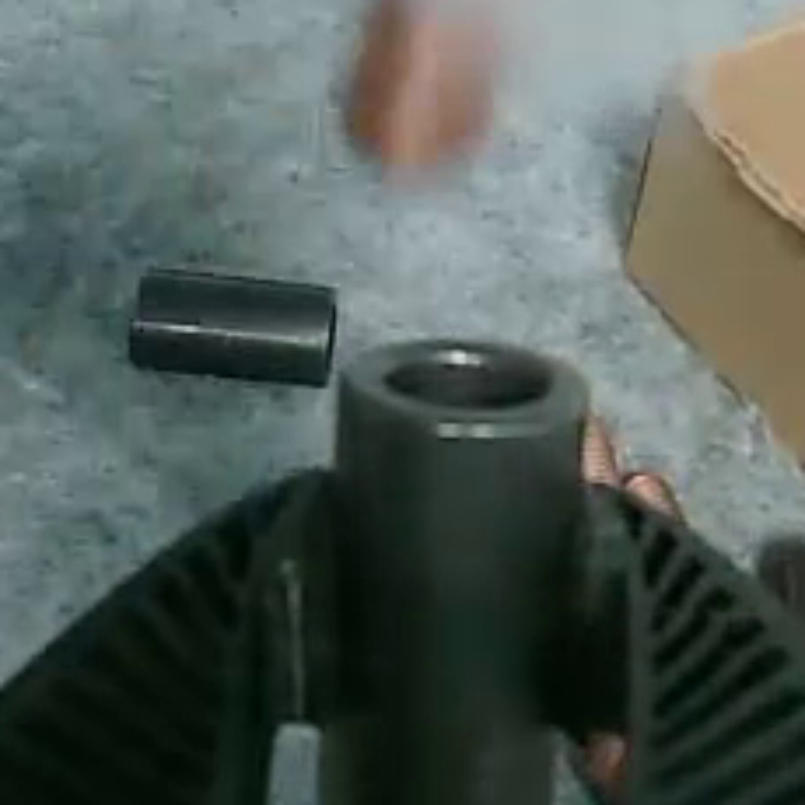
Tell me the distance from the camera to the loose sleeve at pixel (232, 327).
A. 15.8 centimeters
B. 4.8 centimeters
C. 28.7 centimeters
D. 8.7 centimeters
C
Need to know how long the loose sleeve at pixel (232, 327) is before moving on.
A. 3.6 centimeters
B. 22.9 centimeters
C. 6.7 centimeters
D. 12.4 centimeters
A
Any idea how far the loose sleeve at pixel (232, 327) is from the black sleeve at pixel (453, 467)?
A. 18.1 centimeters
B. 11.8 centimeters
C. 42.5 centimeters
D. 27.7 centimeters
A
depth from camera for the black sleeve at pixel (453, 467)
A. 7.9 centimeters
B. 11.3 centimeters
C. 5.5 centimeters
B
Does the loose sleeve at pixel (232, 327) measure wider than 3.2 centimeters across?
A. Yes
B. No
B
